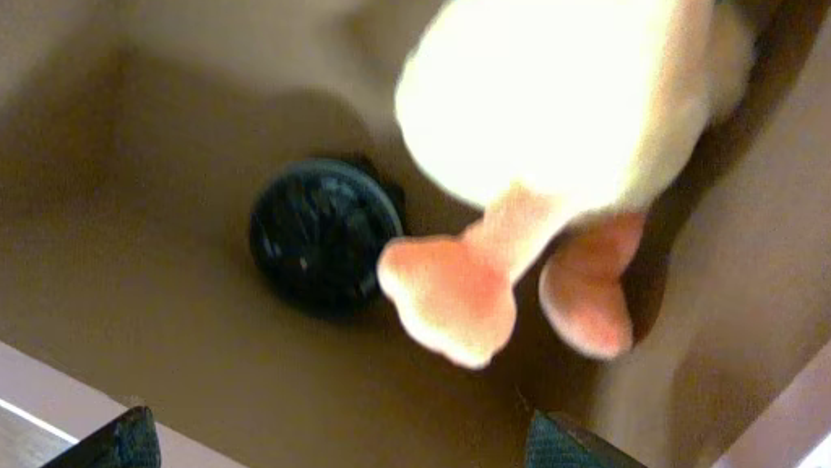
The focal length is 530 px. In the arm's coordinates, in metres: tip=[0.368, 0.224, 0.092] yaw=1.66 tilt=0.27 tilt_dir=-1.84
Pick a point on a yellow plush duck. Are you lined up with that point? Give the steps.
Yellow plush duck: at (578, 64)
Where the gripper would land: (421, 253)
Gap right in the picture ≈ 0.036 m
Gap up in the picture ≈ 0.063 m
Picture right, in the arm's axes = (cos(yaw), sin(yaw)) = (cos(1.66), sin(1.66)) = (-0.089, 0.996)
Picture up, in the arm's axes = (-sin(yaw), cos(yaw)) = (-0.996, -0.089)
Move = gap right × picture right + gap up × picture up = 0.036 × (-0.089, 0.996) + 0.063 × (-0.996, -0.089) = (-0.066, 0.030) m
Target = tip + move = (0.368, 0.224) + (-0.066, 0.030) = (0.302, 0.254) m
Distance to move = √((-0.066)² + 0.030²) = 0.072 m
Lined up (within 0.02 m)? 0.072 ≥ 0.02, so no
